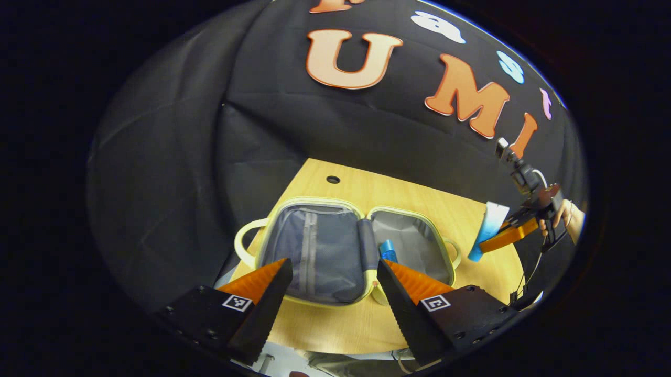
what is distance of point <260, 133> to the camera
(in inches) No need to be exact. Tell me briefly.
The distance between the lens and point <260, 133> is 27 in.
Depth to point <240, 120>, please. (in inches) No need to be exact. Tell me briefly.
The camera is separated from point <240, 120> by 24 in.
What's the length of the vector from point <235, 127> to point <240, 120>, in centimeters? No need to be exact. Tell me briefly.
Measured point to point, point <235, 127> and point <240, 120> are 4 cm apart.
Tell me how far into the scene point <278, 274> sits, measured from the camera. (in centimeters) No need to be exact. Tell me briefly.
Seen from the camera, point <278, 274> lies at a depth of 11 cm.
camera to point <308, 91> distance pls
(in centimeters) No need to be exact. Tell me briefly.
The camera is separated from point <308, 91> by 53 cm.
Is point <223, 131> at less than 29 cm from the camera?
no
